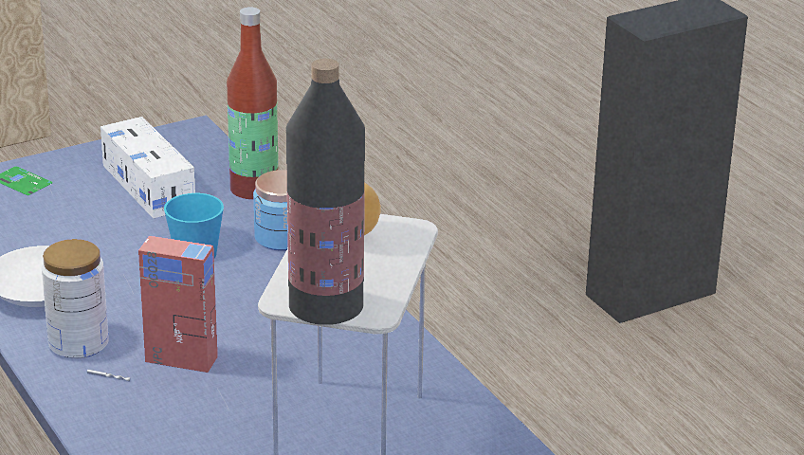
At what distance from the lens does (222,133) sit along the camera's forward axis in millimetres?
3182

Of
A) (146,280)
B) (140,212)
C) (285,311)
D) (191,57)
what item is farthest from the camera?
(191,57)

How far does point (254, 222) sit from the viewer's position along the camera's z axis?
9.403ft

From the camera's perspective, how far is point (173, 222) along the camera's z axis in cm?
278.1

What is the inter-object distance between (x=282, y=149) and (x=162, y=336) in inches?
76.65

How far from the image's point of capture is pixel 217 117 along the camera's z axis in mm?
4628

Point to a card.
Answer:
(23, 180)

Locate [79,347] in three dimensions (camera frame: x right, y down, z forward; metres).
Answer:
(-0.434, 0.161, 2.593)

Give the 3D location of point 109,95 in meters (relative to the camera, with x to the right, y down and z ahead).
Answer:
(-0.716, -0.324, 4.719)

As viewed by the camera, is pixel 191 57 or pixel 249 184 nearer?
pixel 249 184

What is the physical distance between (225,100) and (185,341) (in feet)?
7.196

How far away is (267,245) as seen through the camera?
112.40 inches

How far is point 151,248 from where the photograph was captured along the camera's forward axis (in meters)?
2.517

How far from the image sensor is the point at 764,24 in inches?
202.71

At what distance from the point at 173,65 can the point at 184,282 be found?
95.03 inches

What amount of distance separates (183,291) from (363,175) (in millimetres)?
460

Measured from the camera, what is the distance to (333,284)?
2199 mm

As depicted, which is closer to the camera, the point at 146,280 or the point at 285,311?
the point at 285,311
